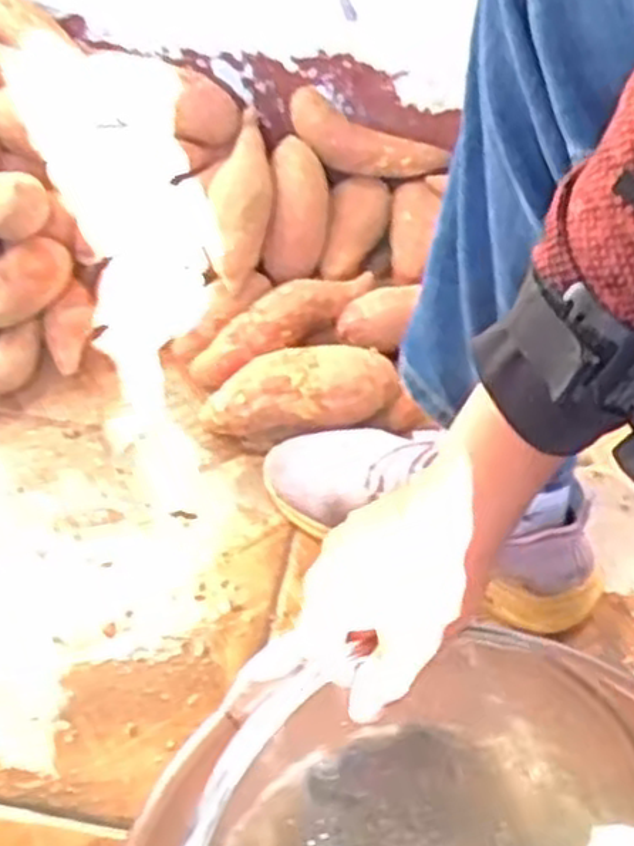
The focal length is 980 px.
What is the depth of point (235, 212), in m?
0.794
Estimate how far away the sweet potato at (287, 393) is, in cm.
77.3
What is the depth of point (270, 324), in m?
0.799
